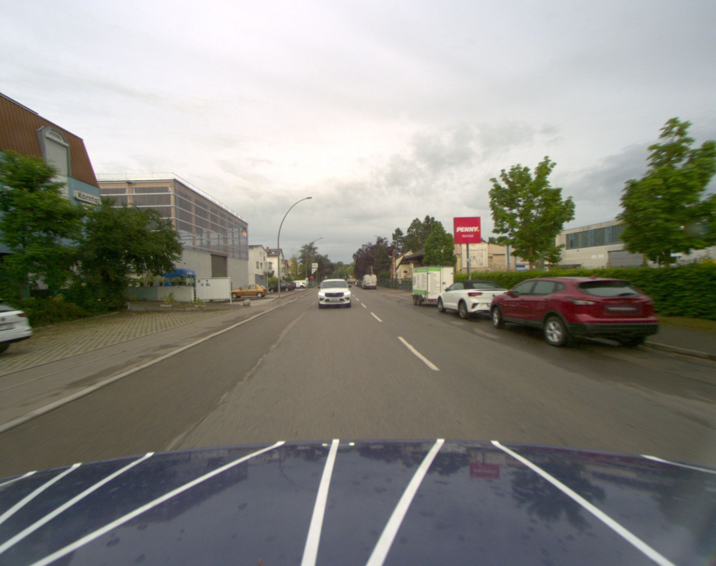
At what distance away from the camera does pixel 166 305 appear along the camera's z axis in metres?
17.3

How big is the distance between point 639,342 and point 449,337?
392 centimetres

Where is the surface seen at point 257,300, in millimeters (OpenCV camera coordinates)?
(-9987, 1709, 29520)

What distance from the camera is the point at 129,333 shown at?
10337 millimetres

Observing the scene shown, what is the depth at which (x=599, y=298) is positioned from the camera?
698 cm

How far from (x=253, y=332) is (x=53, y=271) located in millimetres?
10068

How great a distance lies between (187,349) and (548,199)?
16081 millimetres

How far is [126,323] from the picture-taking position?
13502 mm

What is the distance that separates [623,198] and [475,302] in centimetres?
525

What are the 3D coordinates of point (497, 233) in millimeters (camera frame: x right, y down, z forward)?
(7517, -2673, 17583)

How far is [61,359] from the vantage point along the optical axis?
21.9ft

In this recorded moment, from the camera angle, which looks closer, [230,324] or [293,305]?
[230,324]

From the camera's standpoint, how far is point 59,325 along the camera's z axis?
41.8 ft

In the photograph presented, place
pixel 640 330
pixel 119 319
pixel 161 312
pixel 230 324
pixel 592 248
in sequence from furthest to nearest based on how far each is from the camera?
1. pixel 592 248
2. pixel 161 312
3. pixel 119 319
4. pixel 230 324
5. pixel 640 330

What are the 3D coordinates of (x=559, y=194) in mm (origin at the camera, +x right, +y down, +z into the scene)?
(9818, -4315, 16043)

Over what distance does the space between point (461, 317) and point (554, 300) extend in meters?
5.08

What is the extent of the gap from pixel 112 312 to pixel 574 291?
813 inches

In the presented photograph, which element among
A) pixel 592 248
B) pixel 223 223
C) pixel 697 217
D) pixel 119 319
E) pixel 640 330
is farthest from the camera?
pixel 592 248

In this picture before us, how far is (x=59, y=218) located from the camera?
1144cm

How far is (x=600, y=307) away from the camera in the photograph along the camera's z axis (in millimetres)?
6607

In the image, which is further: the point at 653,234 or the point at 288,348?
the point at 653,234

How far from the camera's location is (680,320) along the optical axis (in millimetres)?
9581

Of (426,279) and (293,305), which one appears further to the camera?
(293,305)
